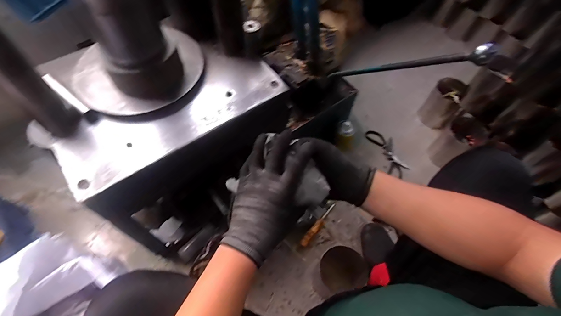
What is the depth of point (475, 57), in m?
0.543
